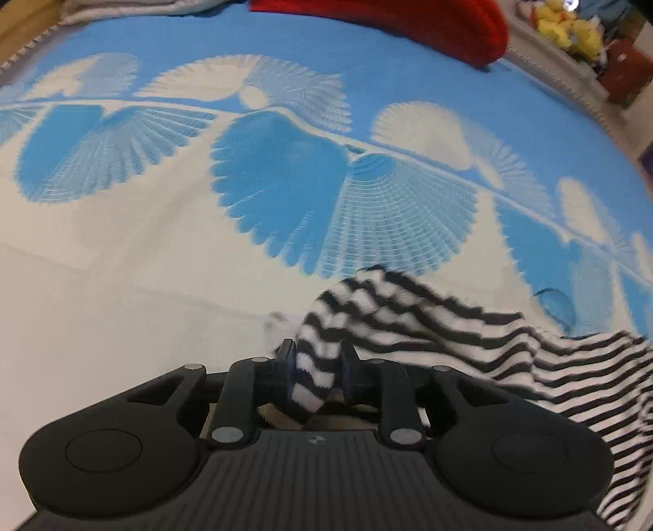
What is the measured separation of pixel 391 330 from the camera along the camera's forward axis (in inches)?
7.17

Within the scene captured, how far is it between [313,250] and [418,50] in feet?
1.71

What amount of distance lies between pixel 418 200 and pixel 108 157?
296mm

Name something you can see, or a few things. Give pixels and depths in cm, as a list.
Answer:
- bedspread [123,285]: 17.7 cm
- black-and-white striped garment [448,326]: 18.9 cm

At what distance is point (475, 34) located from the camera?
1.362 feet

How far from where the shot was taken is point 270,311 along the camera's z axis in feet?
0.63

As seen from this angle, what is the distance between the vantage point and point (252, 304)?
0.19 meters

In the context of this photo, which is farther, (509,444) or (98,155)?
(98,155)

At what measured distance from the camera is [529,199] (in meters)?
0.32

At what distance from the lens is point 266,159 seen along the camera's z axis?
9.64 inches

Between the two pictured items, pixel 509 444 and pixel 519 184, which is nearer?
pixel 509 444

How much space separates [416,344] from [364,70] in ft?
1.25

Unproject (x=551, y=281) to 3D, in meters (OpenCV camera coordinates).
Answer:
(0.256, 0.008, 0.265)

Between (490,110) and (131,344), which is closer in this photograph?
(131,344)

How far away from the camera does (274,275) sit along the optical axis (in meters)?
0.20

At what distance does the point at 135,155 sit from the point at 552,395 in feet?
1.36

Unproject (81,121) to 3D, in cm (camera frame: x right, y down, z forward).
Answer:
(-27.4, -17.5, 23.3)

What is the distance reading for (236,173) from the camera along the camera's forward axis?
23.3 cm
